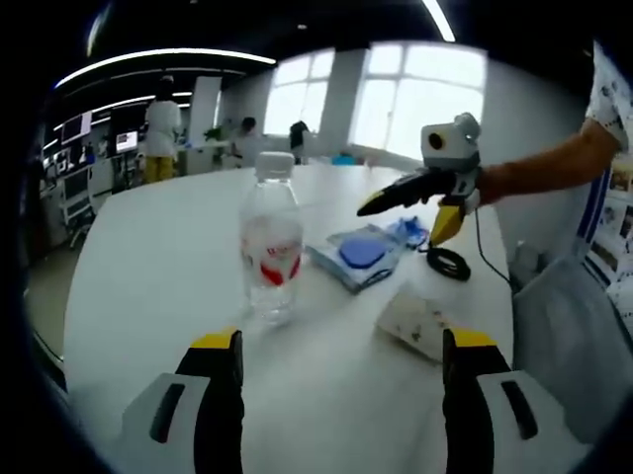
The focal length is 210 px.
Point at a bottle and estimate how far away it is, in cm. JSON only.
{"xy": [271, 232], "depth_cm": 16.2}
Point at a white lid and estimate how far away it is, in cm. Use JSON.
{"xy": [273, 165], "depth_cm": 14.9}
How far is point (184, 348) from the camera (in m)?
0.16
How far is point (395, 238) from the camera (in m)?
0.45
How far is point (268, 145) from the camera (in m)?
1.57
